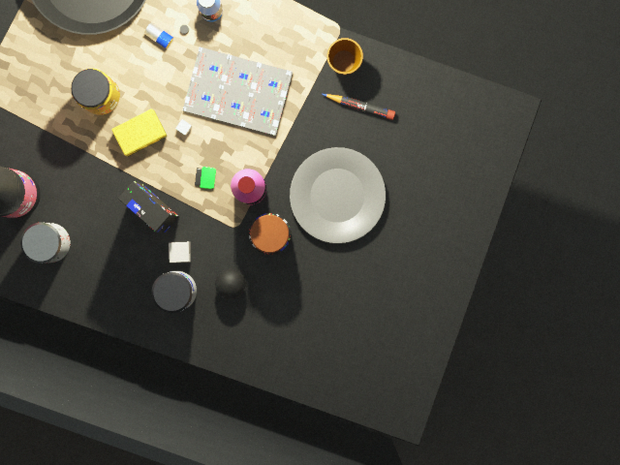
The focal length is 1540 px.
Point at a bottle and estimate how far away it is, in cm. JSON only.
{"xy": [248, 186], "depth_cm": 270.0}
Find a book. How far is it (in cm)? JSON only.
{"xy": [237, 91], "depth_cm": 287.0}
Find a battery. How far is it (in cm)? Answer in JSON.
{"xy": [158, 35], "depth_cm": 285.6}
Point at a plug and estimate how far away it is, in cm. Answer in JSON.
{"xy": [205, 177], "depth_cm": 287.1}
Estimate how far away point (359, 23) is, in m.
3.57
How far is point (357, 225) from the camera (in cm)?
286.9
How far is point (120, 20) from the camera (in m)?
2.85
